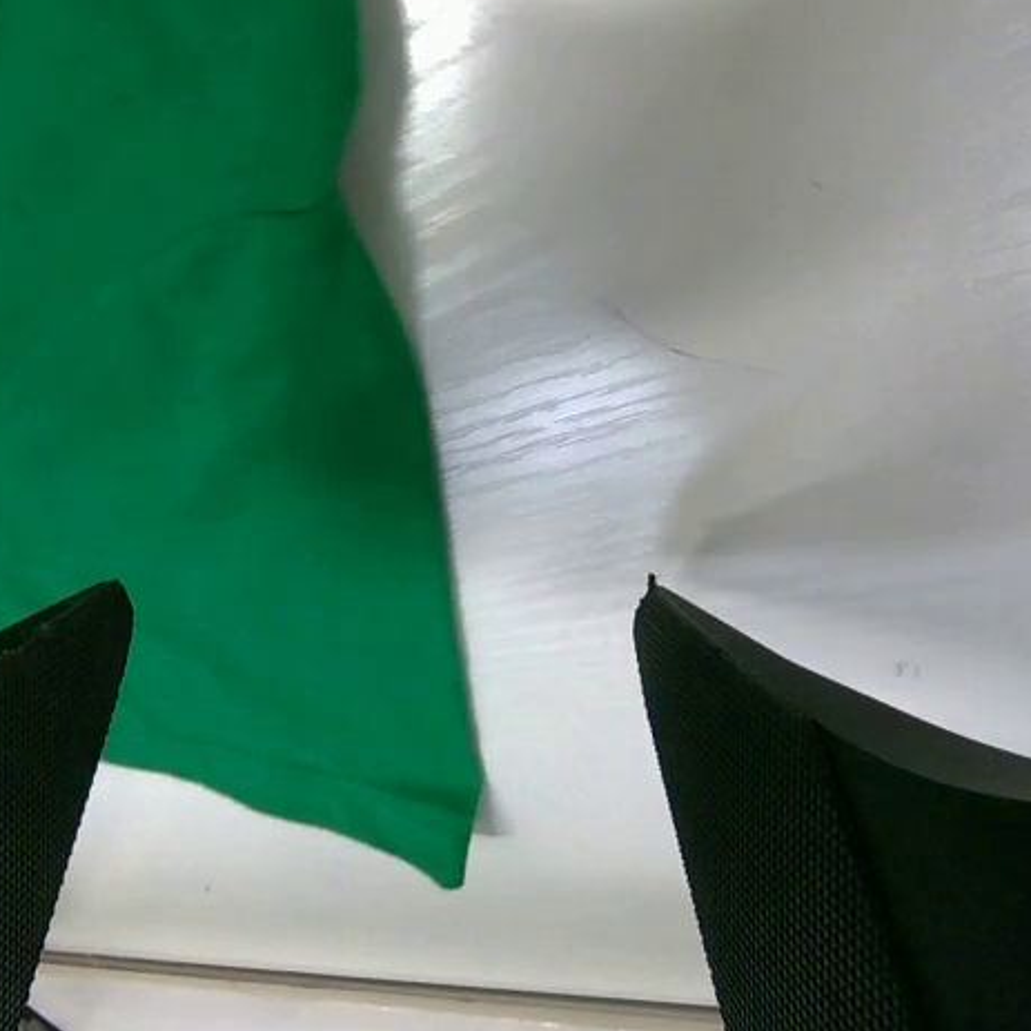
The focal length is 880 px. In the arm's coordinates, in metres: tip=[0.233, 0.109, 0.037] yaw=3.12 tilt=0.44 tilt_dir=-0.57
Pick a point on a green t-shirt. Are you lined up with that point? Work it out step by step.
Green t-shirt: pixel (41, 326)
Going straight down, the gripper lands at: (436, 513)
Gap right in the image ≈ -0.083 m
Gap up in the image ≈ 0.027 m
Image right, in the arm's axes = (cos(yaw), sin(yaw)) = (cos(3.12), sin(3.12)) = (-1.000, 0.022)
Image up, in the arm's axes = (-sin(yaw), cos(yaw)) = (-0.022, -1.000)
Move = gap right × image right + gap up × image up = -0.083 × (-1.000, 0.022) + 0.027 × (-0.022, -1.000) = (0.082, -0.029) m
New position = tip + move = (0.233, 0.109) + (0.082, -0.029) = (0.315, 0.080) m
Distance to move = √(0.082² + (-0.029)²) = 0.087 m
Lined up (within 0.02 m)? 0.087 ≥ 0.02, so no
